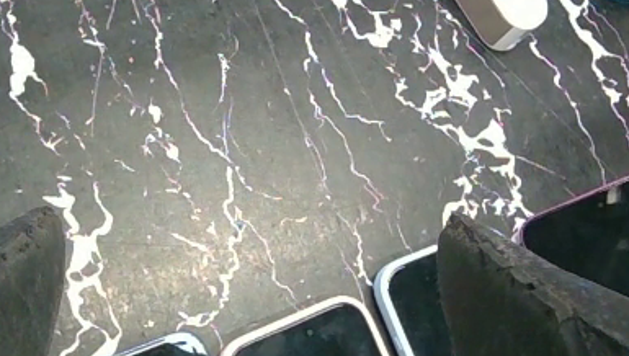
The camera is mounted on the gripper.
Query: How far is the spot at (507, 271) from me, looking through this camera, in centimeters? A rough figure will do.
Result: 11
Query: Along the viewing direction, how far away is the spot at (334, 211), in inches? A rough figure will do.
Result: 14
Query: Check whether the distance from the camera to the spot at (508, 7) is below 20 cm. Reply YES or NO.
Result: NO.
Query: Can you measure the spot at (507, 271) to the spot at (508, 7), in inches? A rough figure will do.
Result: 12
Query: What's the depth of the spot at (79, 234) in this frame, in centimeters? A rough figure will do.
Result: 32
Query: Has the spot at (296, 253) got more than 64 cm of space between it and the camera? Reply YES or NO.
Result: NO.
